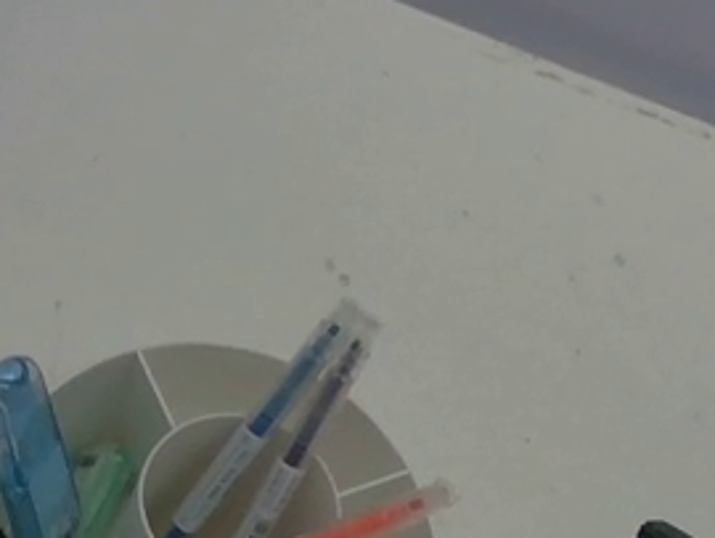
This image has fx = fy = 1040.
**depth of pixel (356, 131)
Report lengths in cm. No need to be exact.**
Around 60 centimeters

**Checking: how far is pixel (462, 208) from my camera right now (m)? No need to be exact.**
Around 0.59 meters

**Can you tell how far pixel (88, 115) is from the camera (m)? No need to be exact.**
Around 0.54 meters

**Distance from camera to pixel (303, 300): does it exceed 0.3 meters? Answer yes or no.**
Yes

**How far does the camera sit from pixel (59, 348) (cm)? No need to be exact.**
Around 45 centimeters

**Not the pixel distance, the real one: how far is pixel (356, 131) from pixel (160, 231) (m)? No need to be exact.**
Around 0.15 meters

